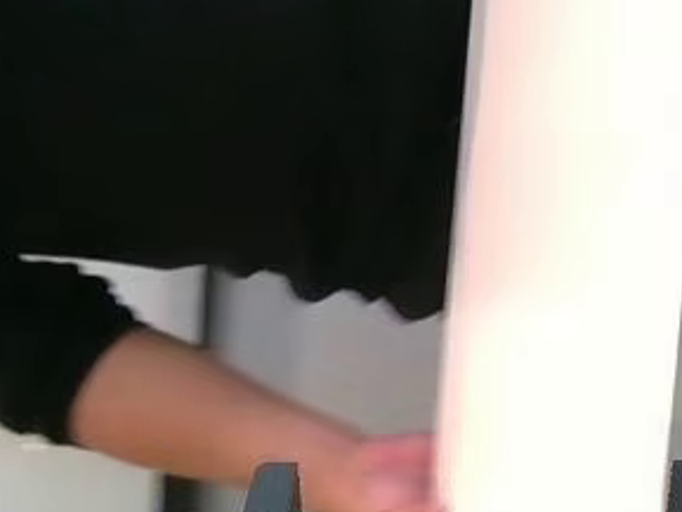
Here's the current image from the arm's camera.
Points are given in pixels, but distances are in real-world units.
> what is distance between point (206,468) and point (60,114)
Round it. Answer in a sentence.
I get 0.26 m.
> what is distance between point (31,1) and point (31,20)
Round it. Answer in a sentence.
I get 0.01 m.
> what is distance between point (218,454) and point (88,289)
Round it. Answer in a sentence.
I get 0.16 m.
